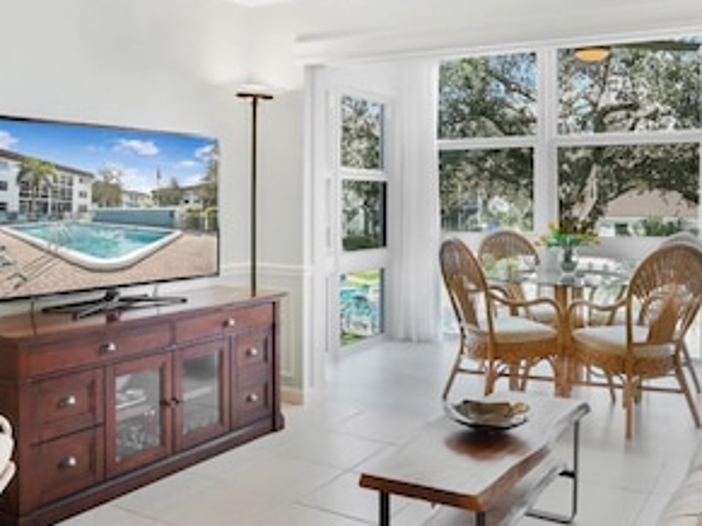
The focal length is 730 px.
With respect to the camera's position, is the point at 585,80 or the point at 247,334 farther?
the point at 585,80

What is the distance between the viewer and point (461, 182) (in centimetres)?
620

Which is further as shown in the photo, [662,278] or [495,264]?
[495,264]

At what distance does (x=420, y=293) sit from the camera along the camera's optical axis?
6352 millimetres

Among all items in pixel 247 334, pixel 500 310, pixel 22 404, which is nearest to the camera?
pixel 22 404

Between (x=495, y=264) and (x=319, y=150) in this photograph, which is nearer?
(x=319, y=150)

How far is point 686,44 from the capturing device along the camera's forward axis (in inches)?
202

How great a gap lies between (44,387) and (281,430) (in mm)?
1490

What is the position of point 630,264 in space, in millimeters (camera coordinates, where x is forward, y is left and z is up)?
(5450, -2142, 2)

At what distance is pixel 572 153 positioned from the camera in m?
5.70

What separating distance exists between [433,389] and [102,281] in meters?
2.37

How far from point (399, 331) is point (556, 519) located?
3557mm

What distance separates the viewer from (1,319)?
128 inches

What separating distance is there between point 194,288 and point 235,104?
1196 mm

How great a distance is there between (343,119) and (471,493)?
4.09 meters

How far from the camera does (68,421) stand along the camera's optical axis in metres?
3.08

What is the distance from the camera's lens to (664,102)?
5296mm

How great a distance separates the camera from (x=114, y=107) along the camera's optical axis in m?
3.86

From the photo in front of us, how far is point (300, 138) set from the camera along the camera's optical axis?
15.0 feet

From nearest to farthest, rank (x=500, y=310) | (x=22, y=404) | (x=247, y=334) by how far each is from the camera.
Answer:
(x=22, y=404)
(x=247, y=334)
(x=500, y=310)

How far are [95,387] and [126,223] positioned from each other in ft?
2.70

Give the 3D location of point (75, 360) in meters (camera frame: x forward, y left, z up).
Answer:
(3.07, 1.11, -0.38)

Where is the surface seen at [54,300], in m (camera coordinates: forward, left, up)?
(3.60, 1.42, -0.16)
